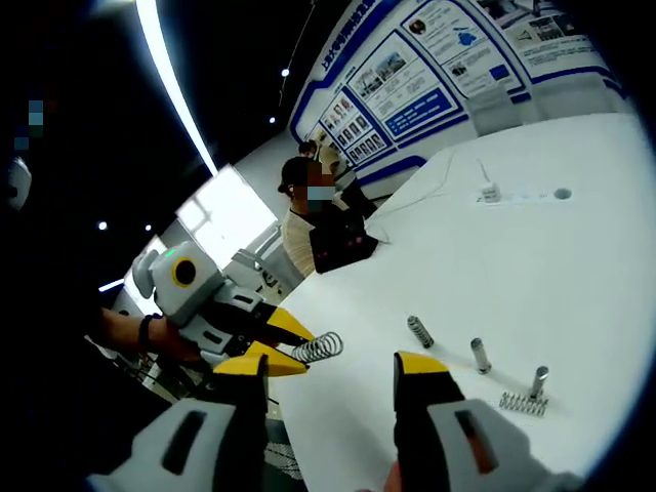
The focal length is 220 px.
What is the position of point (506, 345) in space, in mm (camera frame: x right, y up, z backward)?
(187, -99, -157)

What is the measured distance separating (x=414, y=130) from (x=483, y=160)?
6.700 ft

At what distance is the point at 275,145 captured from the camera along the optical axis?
438.1 centimetres

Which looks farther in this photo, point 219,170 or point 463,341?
point 219,170

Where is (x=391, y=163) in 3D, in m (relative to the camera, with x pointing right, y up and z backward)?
(0.878, 1.338, -2.913)

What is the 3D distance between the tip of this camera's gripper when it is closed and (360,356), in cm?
20.8

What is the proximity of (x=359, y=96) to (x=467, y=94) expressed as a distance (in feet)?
4.79

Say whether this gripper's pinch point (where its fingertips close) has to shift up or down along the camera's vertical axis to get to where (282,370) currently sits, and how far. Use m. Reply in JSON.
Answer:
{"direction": "down", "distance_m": 0.022}

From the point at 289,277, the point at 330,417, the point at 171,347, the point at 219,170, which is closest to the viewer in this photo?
the point at 171,347

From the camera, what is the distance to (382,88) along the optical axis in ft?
6.28

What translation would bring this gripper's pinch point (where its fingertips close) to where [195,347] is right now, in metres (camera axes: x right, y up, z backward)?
(-0.131, -0.026, -0.031)

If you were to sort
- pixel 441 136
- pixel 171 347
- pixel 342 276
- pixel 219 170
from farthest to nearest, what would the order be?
pixel 219 170
pixel 441 136
pixel 342 276
pixel 171 347

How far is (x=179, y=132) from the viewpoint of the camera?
2308mm

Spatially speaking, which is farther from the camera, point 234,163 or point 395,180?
point 234,163

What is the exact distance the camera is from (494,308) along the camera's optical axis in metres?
0.20

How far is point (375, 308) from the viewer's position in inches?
14.90

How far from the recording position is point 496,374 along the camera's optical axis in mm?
143

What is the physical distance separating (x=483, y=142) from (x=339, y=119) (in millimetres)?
2830

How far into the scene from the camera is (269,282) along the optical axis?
2.21 meters

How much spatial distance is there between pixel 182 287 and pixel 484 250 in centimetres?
40.7

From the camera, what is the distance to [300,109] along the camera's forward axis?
3.36 m

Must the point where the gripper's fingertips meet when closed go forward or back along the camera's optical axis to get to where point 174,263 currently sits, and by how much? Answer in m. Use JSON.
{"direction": "forward", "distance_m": 0.028}

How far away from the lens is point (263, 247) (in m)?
1.20

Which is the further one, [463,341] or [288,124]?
[288,124]

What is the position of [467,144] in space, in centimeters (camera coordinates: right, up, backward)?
(62.9, 50.7, -75.4)

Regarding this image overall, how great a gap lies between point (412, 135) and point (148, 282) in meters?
2.79

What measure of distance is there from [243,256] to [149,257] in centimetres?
226.3
